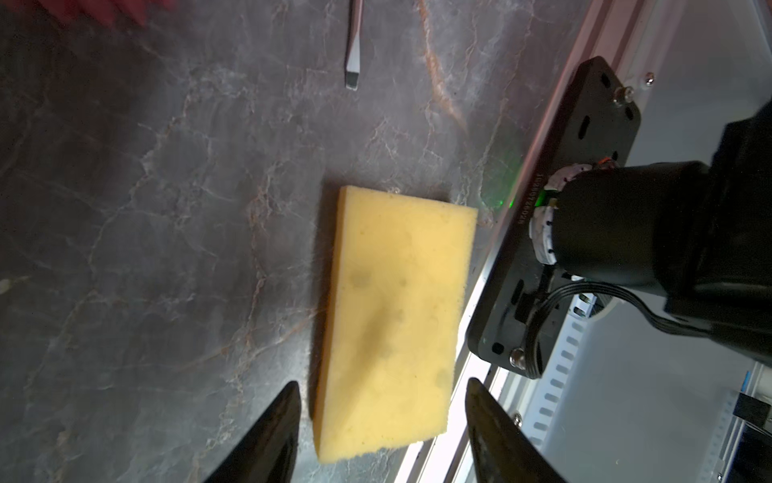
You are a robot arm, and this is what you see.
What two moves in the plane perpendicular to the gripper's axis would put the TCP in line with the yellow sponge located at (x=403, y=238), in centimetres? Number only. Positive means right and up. 1.1, 3.3
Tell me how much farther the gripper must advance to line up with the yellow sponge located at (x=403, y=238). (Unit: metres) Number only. 0.049
